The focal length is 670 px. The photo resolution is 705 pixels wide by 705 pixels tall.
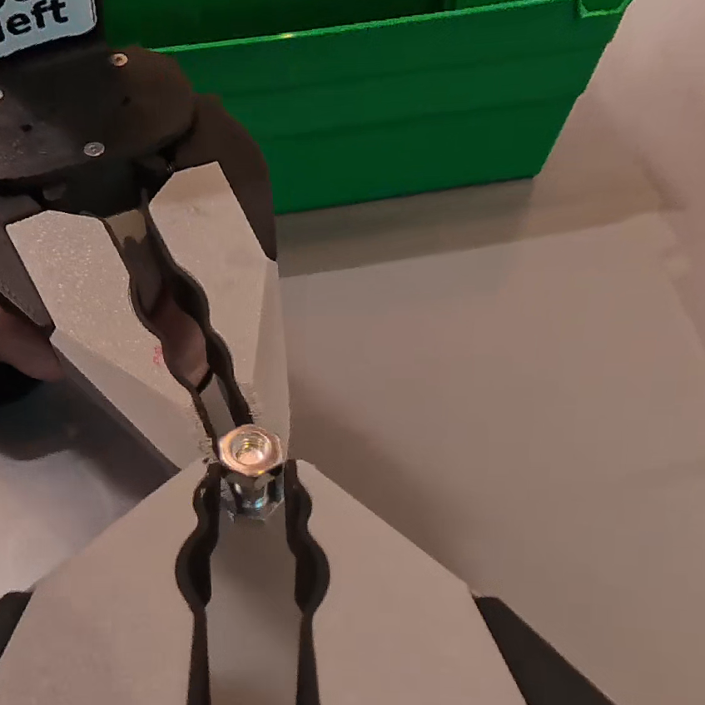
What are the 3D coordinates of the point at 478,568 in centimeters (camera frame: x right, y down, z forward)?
(5.3, 9.5, 28.5)

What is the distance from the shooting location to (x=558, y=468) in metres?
0.326

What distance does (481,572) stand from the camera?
11.19 inches

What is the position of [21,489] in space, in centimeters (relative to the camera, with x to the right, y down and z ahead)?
(-15.4, 6.3, 28.6)

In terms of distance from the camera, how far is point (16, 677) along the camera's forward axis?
0.069m

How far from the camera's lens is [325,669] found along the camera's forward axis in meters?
0.076

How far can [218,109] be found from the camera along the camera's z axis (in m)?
0.230

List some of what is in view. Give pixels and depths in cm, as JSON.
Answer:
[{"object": "green bin", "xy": [364, 77], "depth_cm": 37.9}, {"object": "bolt", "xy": [247, 497], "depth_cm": 14.6}, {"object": "nut", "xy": [249, 449], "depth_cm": 14.5}]

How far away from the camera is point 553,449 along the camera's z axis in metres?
0.334

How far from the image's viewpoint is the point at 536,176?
0.476 metres

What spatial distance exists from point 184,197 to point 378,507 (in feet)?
0.528

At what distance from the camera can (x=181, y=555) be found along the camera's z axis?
9.6 centimetres
